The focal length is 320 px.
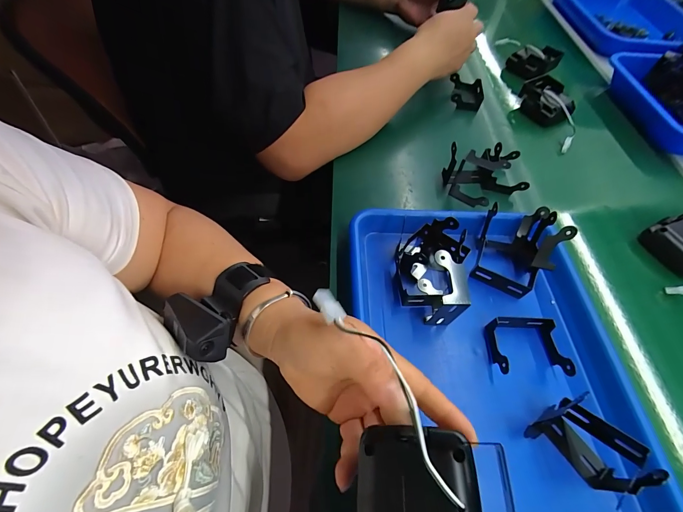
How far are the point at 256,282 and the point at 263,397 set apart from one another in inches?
8.46

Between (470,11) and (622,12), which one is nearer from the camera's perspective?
(470,11)

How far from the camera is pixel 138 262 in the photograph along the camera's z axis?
30.0 cm

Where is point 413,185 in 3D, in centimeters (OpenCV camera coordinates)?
(9.9, -9.7, 44.3)

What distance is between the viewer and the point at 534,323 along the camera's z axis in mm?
328

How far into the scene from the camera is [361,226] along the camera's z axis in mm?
380

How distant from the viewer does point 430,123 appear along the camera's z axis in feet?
1.839

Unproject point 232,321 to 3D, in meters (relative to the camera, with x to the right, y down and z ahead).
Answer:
(-0.088, 0.053, 0.261)

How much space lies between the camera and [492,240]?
398mm

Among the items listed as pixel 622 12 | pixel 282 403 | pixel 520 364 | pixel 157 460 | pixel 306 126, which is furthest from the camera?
pixel 622 12

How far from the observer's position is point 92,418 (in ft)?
0.537

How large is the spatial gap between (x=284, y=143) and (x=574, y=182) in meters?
0.470

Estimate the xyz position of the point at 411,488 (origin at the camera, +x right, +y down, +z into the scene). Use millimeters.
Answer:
(36, 120, 166)

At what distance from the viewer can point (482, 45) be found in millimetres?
660

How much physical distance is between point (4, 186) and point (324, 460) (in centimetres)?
46.3

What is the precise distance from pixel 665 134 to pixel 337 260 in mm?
595

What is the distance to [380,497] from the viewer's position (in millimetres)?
172

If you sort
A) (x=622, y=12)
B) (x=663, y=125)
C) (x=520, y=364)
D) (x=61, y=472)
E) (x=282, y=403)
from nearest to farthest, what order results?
(x=61, y=472) → (x=520, y=364) → (x=282, y=403) → (x=663, y=125) → (x=622, y=12)

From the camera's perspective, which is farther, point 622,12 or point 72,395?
point 622,12

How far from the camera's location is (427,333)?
1.091 ft

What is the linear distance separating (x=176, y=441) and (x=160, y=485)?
0.072 feet

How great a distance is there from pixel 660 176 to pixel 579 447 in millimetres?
495

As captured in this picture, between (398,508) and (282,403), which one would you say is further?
(282,403)
